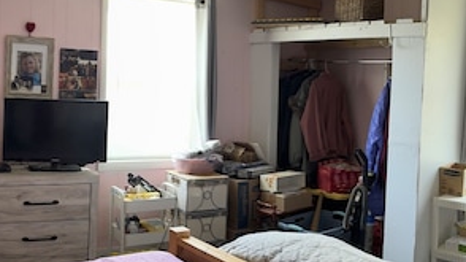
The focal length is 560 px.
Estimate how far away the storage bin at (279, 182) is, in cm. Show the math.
Edge pixels: (259, 184), (304, 180)
True size ≈ 34.5 cm
Apparent size = √((304 − 259)² + (184 − 180)²) = 45 px
Distance = focal length × true size ÷ apparent size = 560 × 34.5 ÷ 45 = 429.3 cm
